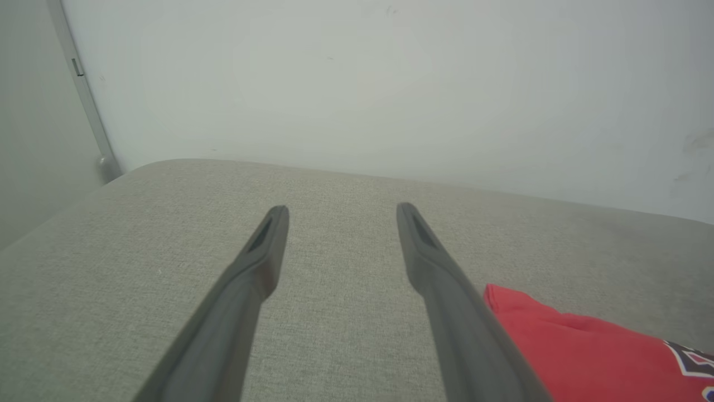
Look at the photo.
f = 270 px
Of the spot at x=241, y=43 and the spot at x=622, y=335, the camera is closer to the spot at x=622, y=335.
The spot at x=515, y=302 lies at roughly 9.2 inches from the camera.
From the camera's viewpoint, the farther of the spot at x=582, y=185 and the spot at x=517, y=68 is the spot at x=582, y=185.
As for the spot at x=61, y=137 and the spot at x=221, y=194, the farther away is the spot at x=61, y=137.
